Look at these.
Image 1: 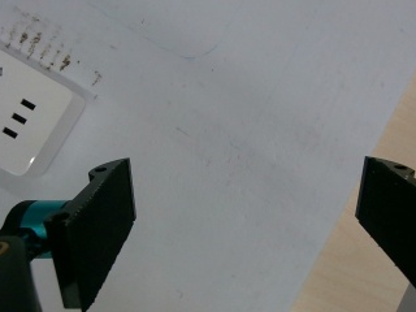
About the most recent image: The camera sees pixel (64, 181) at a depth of twenty-seven centimetres.
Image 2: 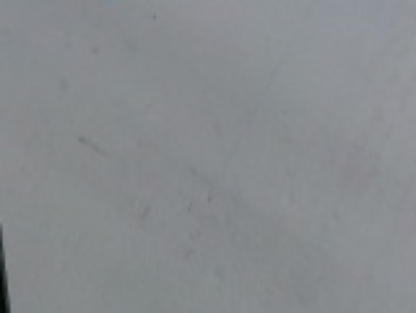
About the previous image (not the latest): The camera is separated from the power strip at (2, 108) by twenty-four centimetres.
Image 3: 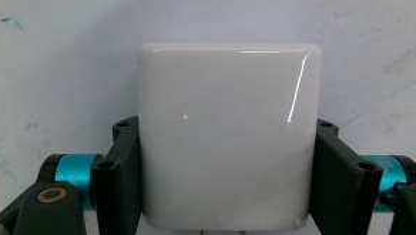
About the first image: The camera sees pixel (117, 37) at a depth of twenty-eight centimetres.
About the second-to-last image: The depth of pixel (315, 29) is twenty-eight centimetres.
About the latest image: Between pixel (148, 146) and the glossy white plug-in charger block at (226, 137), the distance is two centimetres.
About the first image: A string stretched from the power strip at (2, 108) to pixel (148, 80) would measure thirteen centimetres.
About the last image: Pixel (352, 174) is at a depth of six centimetres.
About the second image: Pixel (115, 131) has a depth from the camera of twenty-six centimetres.
